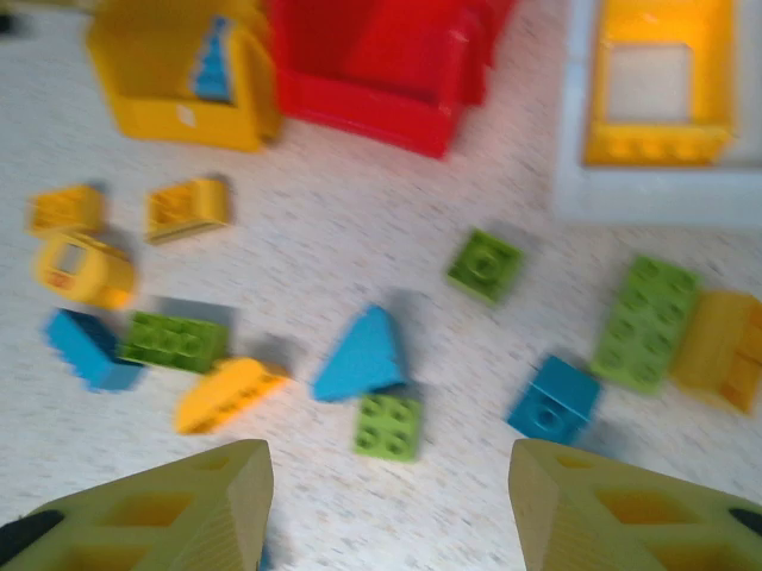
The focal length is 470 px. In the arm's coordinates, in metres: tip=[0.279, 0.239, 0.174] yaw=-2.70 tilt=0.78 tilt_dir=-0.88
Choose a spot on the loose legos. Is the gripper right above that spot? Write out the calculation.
Loose legos: at (357, 358)
Going straight down, the gripper lands at: (464, 443)
Error right in the picture: about -0.049 m
Error up in the picture: about 0.043 m
Picture right, in the arm's axes = (cos(yaw), sin(yaw)) = (cos(-2.70), sin(-2.70)) = (-0.904, -0.427)
Picture up, in the arm's axes = (-sin(yaw), cos(yaw)) = (0.427, -0.904)
Move = error right * picture right + error up * picture up = -0.049 * (-0.904, -0.427) + 0.043 * (0.427, -0.904) = (0.063, -0.018) m
Target = tip + move = (0.279, 0.239) + (0.063, -0.018) = (0.342, 0.221) m
Length of the move = sqrt(0.063^2 + (-0.018)^2) = 0.066 m
Lined up (within 0.02 m)? 0.066 >= 0.02, so no
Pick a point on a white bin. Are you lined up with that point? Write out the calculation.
White bin: at (667, 202)
Going straight down, the gripper lands at: (464, 443)
Error right in the picture: about 0.104 m
Error up in the picture: about 0.108 m
Picture right, in the arm's axes = (cos(yaw), sin(yaw)) = (cos(-2.70), sin(-2.70)) = (-0.904, -0.427)
Picture up, in the arm's axes = (-sin(yaw), cos(yaw)) = (0.427, -0.904)
Move = error right * picture right + error up * picture up = 0.104 * (-0.904, -0.427) + 0.108 * (0.427, -0.904) = (-0.048, -0.142) m
Target = tip + move = (0.279, 0.239) + (-0.048, -0.142) = (0.231, 0.097) m
Length of the move = sqrt((-0.048)^2 + (-0.142)^2) = 0.150 m
Lined up (within 0.02 m)? 0.150 >= 0.02, so no
